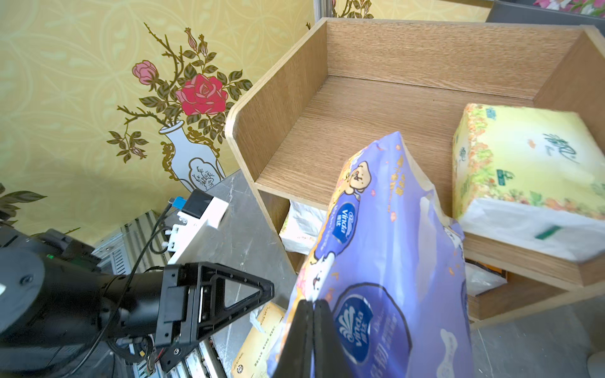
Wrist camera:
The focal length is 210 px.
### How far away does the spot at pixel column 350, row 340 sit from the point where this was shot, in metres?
Close to 0.082 metres.

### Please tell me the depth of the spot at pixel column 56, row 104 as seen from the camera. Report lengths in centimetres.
About 41.6 centimetres.

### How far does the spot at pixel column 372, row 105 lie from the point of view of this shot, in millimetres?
320 millimetres from the camera.

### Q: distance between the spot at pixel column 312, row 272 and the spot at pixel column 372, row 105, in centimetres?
About 28.8 centimetres apart.

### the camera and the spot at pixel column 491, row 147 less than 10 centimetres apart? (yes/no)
no

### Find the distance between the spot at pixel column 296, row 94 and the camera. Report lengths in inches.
I'd say 11.7 inches.

